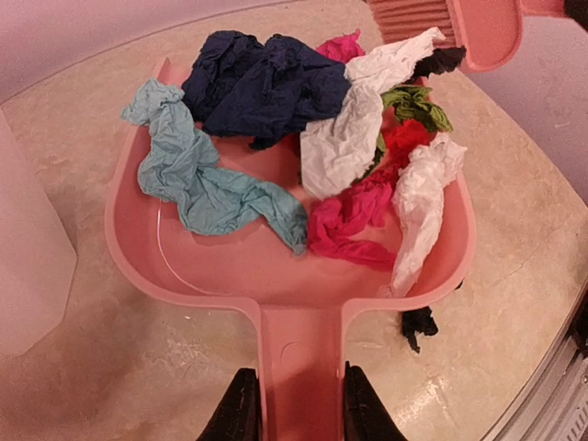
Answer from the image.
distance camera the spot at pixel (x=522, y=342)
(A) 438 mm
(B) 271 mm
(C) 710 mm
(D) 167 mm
B
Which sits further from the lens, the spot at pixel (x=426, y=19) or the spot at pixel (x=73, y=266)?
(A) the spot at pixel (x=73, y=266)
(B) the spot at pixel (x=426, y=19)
A
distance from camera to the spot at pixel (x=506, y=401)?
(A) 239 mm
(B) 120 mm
A
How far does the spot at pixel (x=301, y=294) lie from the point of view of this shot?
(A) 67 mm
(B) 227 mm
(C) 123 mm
C
